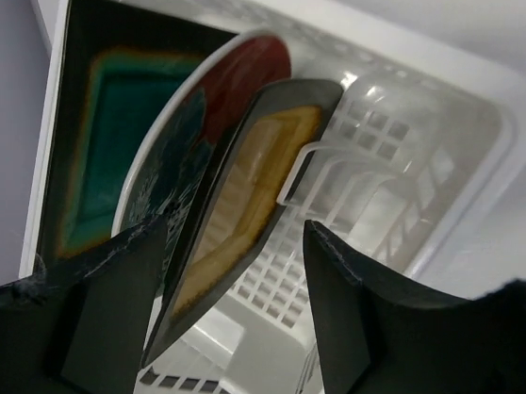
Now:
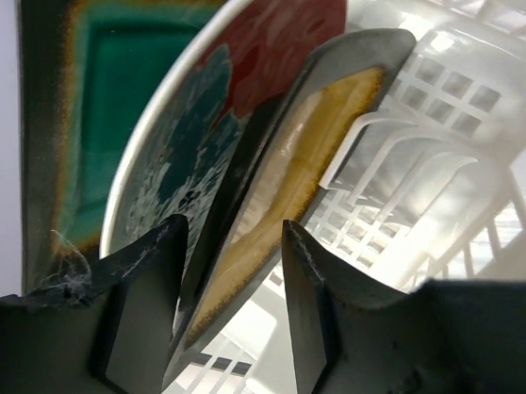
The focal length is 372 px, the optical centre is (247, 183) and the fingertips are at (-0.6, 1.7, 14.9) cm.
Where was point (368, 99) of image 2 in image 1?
[311, 131]
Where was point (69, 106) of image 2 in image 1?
[82, 133]
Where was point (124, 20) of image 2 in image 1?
[126, 69]
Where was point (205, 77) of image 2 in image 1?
[188, 110]
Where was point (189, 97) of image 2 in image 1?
[176, 124]
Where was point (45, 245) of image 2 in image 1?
[51, 247]
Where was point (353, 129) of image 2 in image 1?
[301, 154]
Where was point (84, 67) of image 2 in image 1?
[95, 104]
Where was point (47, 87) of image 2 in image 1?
[71, 116]
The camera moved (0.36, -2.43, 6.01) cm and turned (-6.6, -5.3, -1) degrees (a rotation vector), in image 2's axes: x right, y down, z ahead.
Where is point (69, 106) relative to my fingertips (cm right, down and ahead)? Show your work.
In image 1: (82, 133)
Lens distortion: small
Without the rotation = (82, 133) rotated by (6.6, 5.3, 1) degrees = (120, 89)
Parallax in x = 120 − 69 = 51 px
Pixels from centre = 120 − 247 = -127 px
Depth = (focal length × move right − pixels from centre × move ahead) / parallax = (372 × 0.36 − (-127) × 6.01) / 51 = (133.92 − (-763.27)) / 51 = 897.19 / 51 = 17.6 cm
Right of the camera = (x − centre x) × depth / focal length = (69 − 247) × 17.6 / 372 = -8.4 cm
Down from the camera = (y − centre y) × depth / focal length = (106 − 183) × 17.6 / 372 = -3.6 cm
From the fingertips = (right, down, depth) − fingertips = (-8.4, -3.6, 17.6) − (-0.6, 1.7, 14.9) = (-7.8, -5.3, 2.7) cm
Between the fingers? no
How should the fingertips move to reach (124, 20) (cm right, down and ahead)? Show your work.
In image 1: (126, 69)
Lens distortion: small
Without the rotation = (126, 69) rotated by (6.6, 5.3, 1) degrees = (161, 22)
Parallax in x = 161 − 124 = 37 px
Pixels from centre = 161 − 247 = -86 px
Depth = (focal length × move right − pixels from centre × move ahead) / parallax = (372 × 0.36 − (-86) × 6.01) / 37 = (133.92 − (-516.86)) / 37 = 650.78 / 37 = 17.6 cm
Right of the camera = (x − centre x) × depth / focal length = (124 − 247) × 17.6 / 372 = -5.8 cm
Down from the camera = (y − centre y) × depth / focal length = (20 − 183) × 17.6 / 372 = -7.7 cm
From the fingertips = (right, down, depth) − fingertips = (-5.8, -7.7, 17.6) − (-0.6, 1.7, 14.9) = (-5.2, -9.4, 2.7) cm
Between the fingers? no
